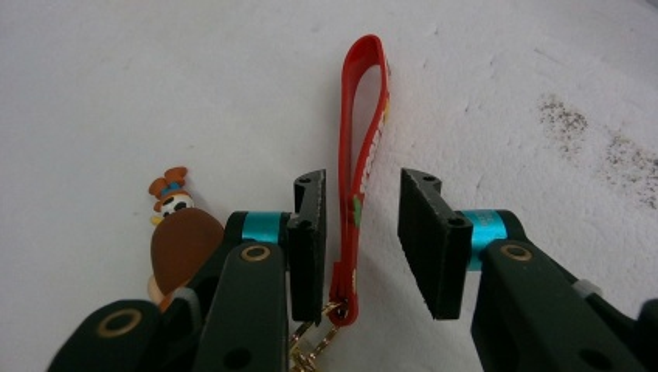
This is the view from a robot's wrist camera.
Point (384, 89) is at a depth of 5.1 inches.
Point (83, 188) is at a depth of 5.7 inches.
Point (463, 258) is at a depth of 2.8 inches.
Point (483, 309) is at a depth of 2.7 inches.
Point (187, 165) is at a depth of 5.6 inches.
